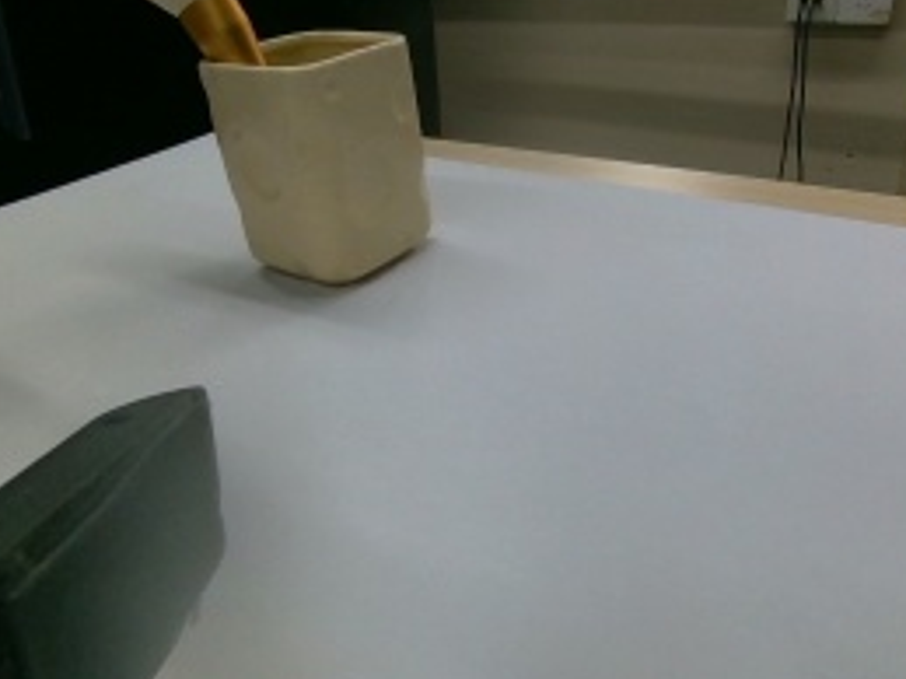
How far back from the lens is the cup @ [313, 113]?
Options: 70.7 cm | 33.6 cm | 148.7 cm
33.6 cm
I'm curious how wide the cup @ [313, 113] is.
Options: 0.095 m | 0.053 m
0.095 m
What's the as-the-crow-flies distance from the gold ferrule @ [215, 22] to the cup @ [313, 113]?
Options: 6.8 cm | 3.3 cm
6.8 cm
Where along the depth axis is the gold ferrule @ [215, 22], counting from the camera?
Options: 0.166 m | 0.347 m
0.347 m
